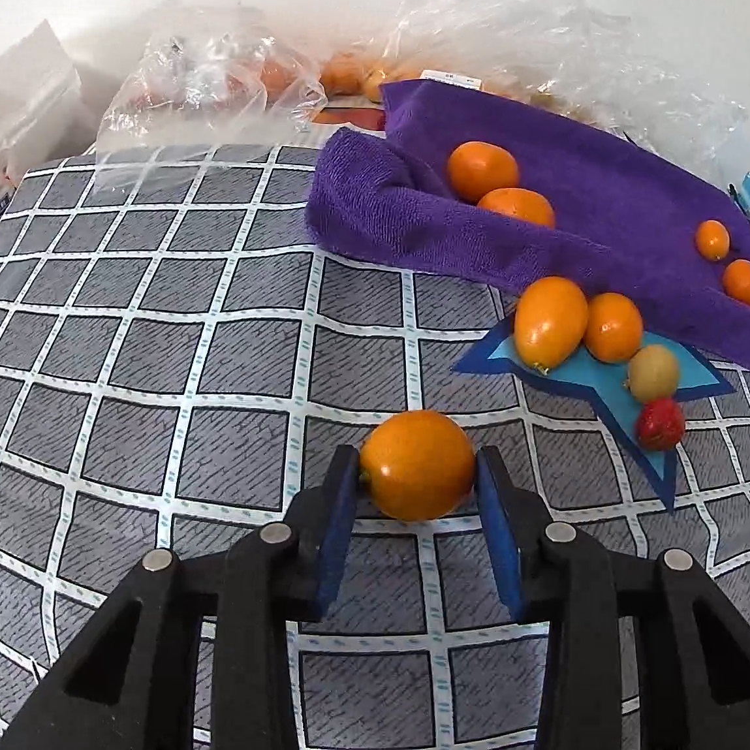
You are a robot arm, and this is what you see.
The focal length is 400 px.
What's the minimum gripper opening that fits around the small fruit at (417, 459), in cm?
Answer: 3.1
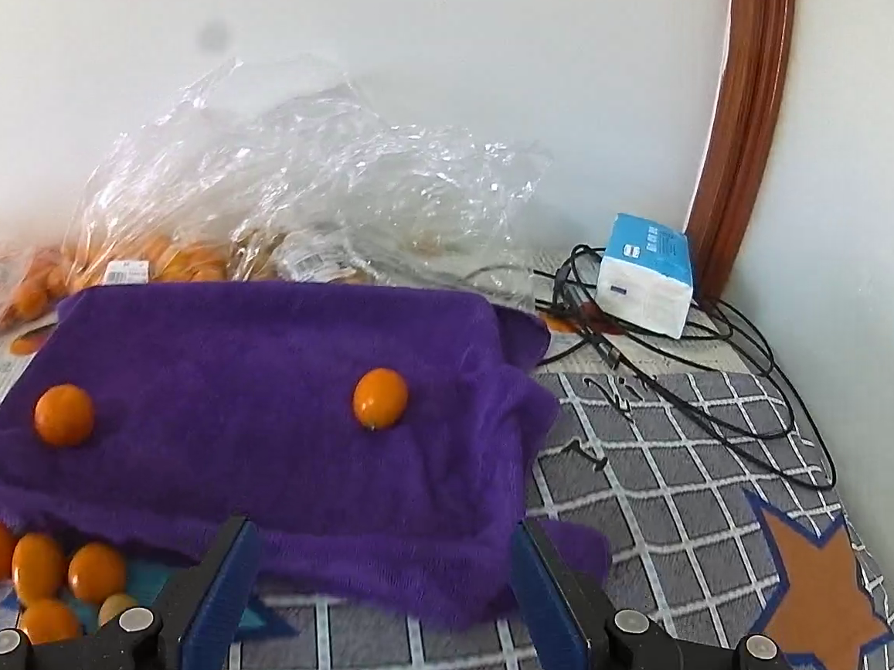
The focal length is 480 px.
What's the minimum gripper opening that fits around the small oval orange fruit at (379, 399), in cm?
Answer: 3.2
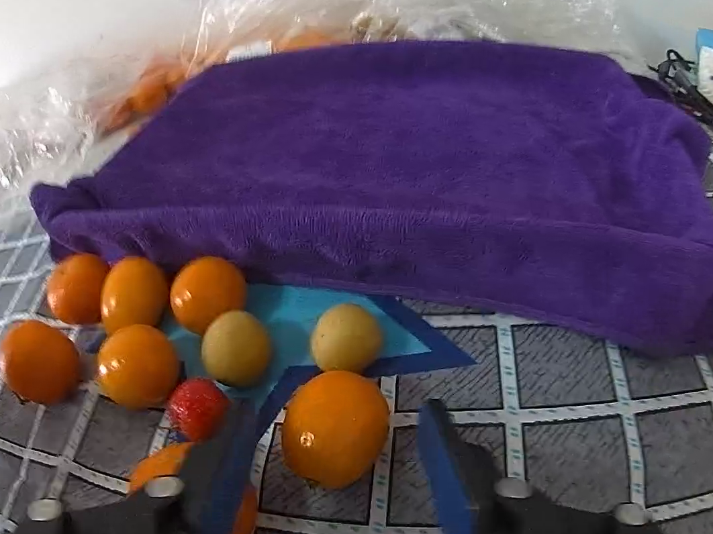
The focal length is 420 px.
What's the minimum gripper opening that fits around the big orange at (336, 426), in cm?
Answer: 3.0
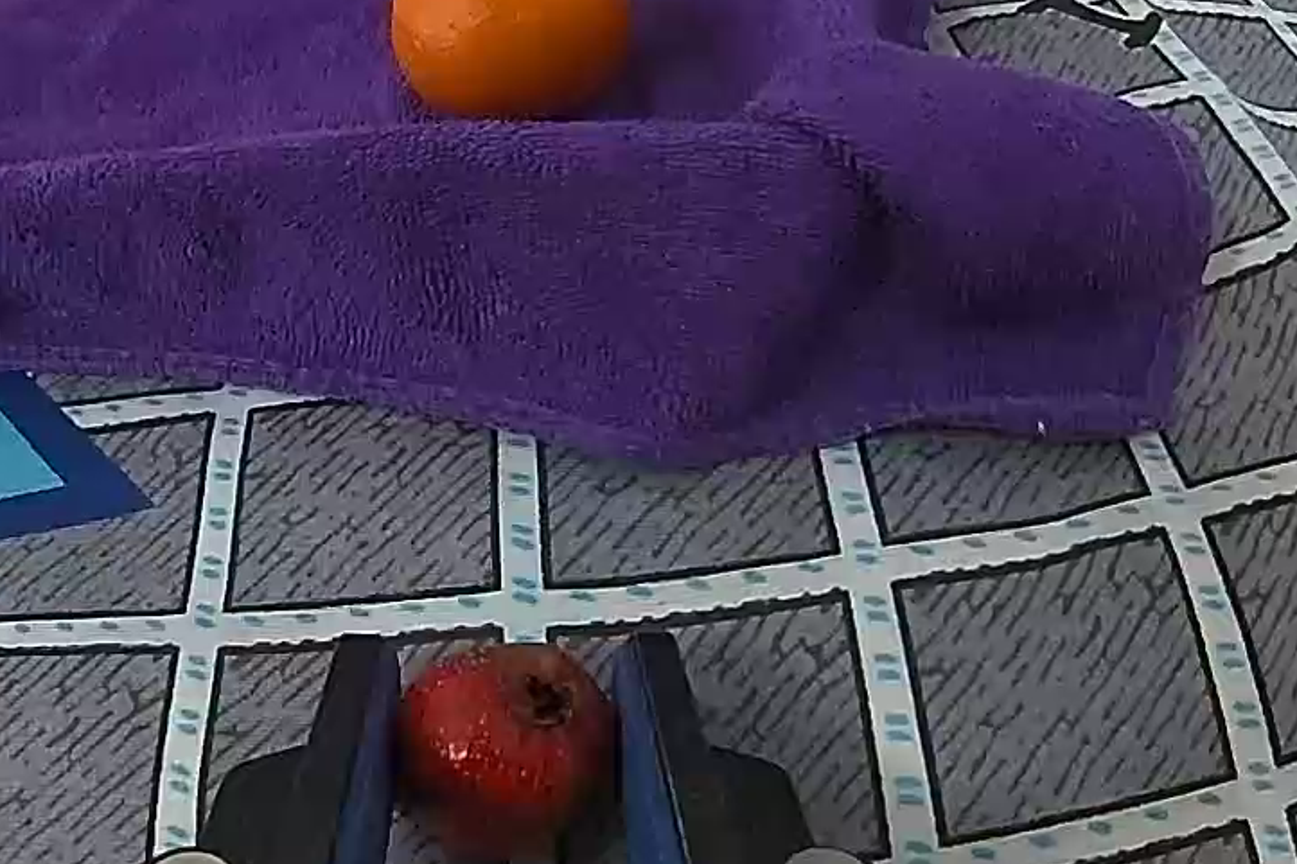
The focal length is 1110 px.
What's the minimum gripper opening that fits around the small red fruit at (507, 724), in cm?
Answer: 2.1
